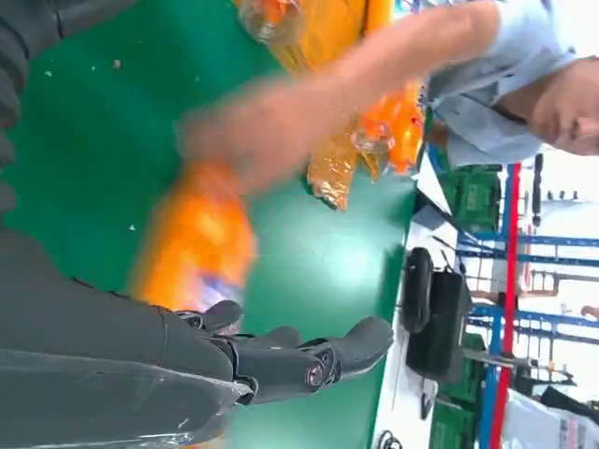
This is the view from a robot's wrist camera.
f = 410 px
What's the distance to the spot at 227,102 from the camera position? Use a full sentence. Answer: From the lens, the spot at 227,102 is about 395 millimetres away.
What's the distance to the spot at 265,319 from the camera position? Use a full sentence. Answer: From the lens, the spot at 265,319 is about 473 millimetres away.
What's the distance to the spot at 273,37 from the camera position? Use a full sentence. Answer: From the lens, the spot at 273,37 is about 433 millimetres away.
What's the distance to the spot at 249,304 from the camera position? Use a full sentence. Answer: From the lens, the spot at 249,304 is about 443 millimetres away.
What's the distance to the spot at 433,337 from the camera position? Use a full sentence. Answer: From the lens, the spot at 433,337 is about 947 millimetres away.
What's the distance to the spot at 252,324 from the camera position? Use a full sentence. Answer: From the lens, the spot at 252,324 is about 452 millimetres away.
